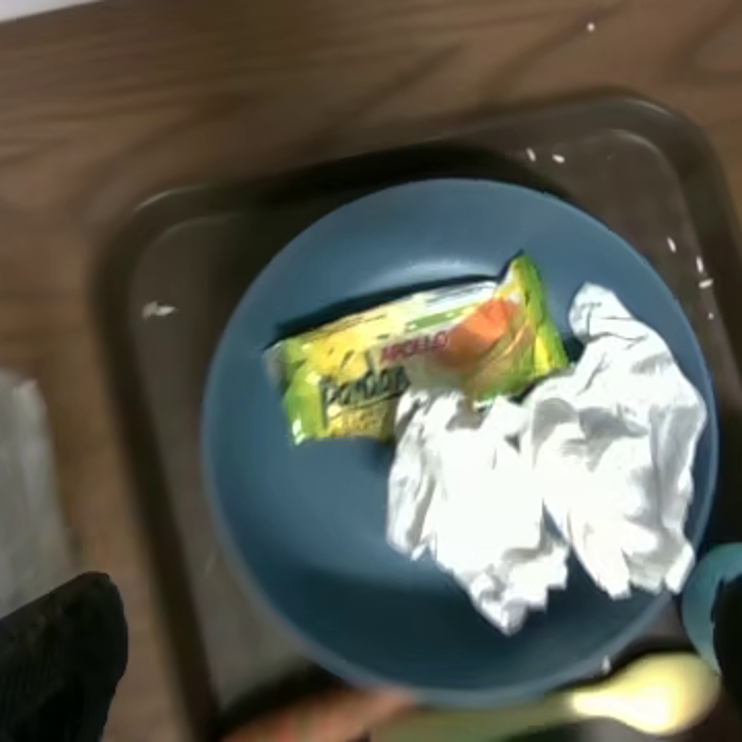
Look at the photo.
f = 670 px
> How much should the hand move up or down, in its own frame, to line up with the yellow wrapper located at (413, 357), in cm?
5.0 down
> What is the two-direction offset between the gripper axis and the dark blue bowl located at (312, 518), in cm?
4.5 left / 11.2 down
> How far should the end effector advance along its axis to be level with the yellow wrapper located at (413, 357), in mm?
193
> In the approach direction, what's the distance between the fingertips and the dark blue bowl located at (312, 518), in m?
0.162
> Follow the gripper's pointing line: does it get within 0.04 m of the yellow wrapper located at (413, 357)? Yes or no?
no
